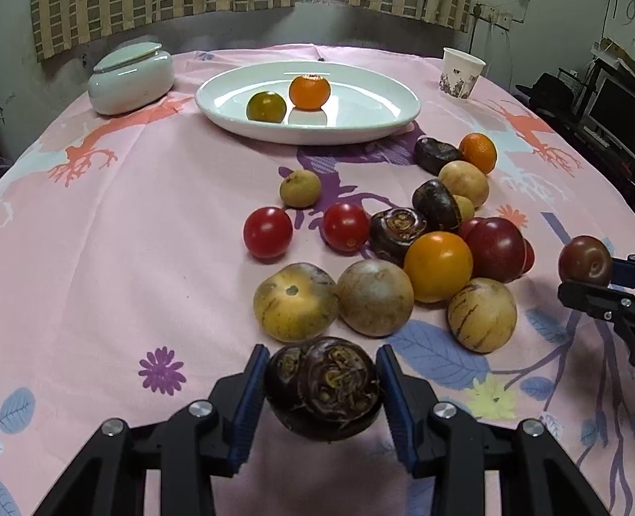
please estimate depth for the glossy white oval plate near (372, 111)
Measure in meters.
0.333
Estimate the true distance between the pale lidded ceramic jar near (129, 81) and the green citrus near (265, 105). Measure in meters.
0.228
Roughly how far is the orange mandarin near (310, 91) from the paper cup near (461, 73) in the actual scene, in meters?
0.268
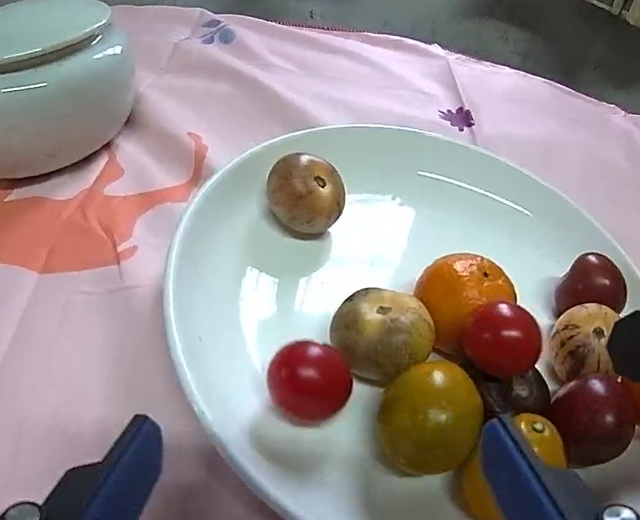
please estimate depth for the white plate near (243, 232)
Measure in meters.
0.227
Estimate the true distance between the pale green lidded jar near (34, 81) and the white plate near (243, 232). Measure in meters.
0.143
Roughly how far is the surface at (638, 503) from the surface at (308, 240) in the actual scene, in meters?
0.197
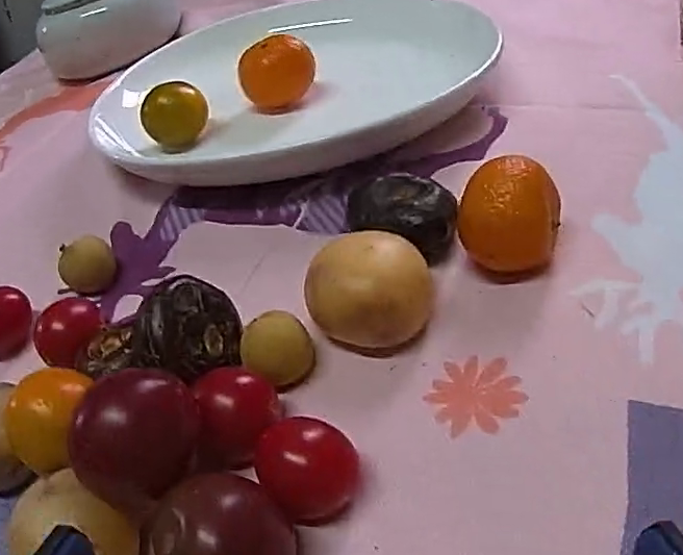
please estimate depth for the surface at (592, 84)
Measure in meters.
0.350
Estimate the true distance between the surface at (186, 67) and the surface at (486, 144). Measure in meters.
0.243
Roughly how far is the surface at (283, 376) from the surface at (674, 74) in the actual scene, in meters?
0.307
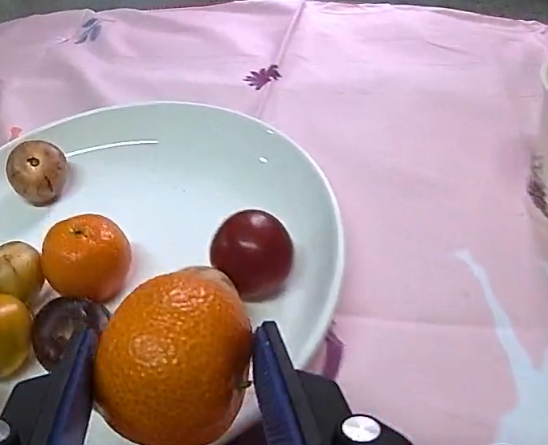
please estimate depth for the dimpled orange mandarin near (172, 357)
Measure in meters.
0.100
Estimate the true distance between the dimpled orange mandarin near (172, 357) and the surface at (105, 338). Measure in meters.
0.019
Roughly how far is the surface at (267, 135) from the surface at (351, 107) in the actual scene, in meters?
0.087
